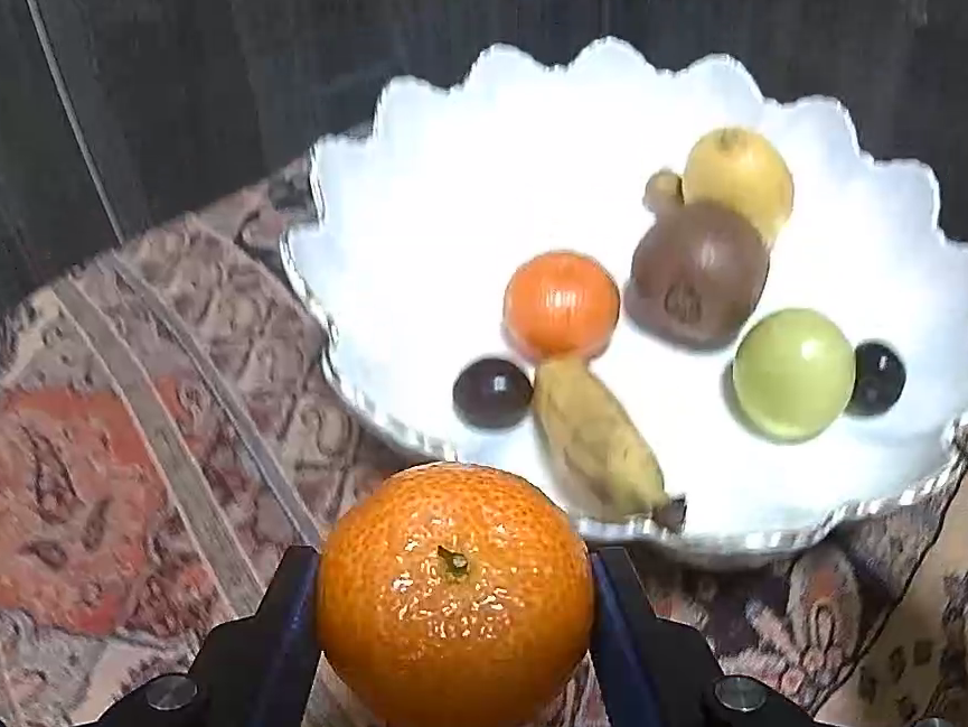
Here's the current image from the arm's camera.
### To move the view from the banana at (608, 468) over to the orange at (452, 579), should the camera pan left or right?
left

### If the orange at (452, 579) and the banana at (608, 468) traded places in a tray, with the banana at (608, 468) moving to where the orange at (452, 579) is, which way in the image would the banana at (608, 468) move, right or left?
left

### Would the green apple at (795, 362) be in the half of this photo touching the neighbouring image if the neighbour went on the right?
yes

